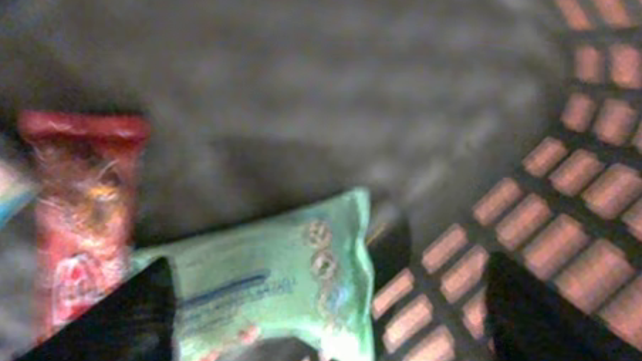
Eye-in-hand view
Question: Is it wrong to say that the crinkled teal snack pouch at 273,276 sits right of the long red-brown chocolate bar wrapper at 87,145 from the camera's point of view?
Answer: no

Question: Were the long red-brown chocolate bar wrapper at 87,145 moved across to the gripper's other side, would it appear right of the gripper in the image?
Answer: yes

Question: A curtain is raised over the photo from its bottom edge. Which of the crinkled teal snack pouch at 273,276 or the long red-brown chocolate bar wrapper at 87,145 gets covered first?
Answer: the crinkled teal snack pouch

